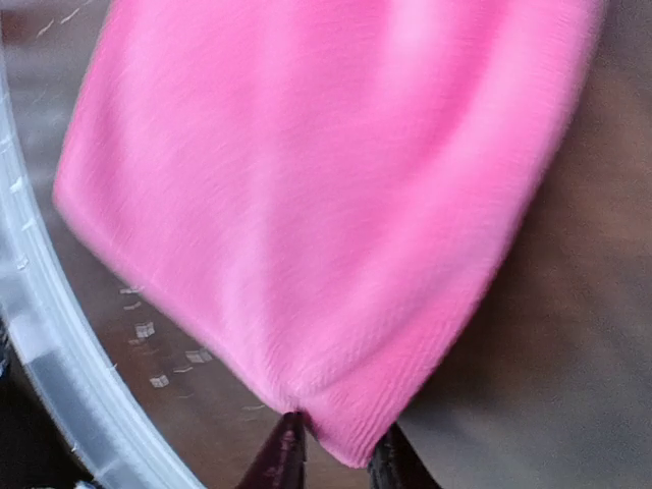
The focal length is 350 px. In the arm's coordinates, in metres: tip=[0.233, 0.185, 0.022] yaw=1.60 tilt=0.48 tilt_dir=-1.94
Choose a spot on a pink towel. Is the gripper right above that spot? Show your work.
Pink towel: at (309, 173)
Where the gripper would land: (336, 427)
Error right in the picture ≈ -0.010 m
Error up in the picture ≈ 0.071 m
Picture right, in the arm's axes = (cos(yaw), sin(yaw)) = (cos(1.60), sin(1.60)) = (-0.029, 1.000)
Picture up, in the arm's axes = (-sin(yaw), cos(yaw)) = (-1.000, -0.029)
Move = error right × picture right + error up × picture up = -0.010 × (-0.029, 1.000) + 0.071 × (-1.000, -0.029) = (-0.071, -0.012) m
Target = tip + move = (0.233, 0.185) + (-0.071, -0.012) = (0.162, 0.173) m
Length of the move = √((-0.071)² + (-0.012)²) = 0.072 m
Lined up (within 0.02 m)? 0.072 ≥ 0.02, so no
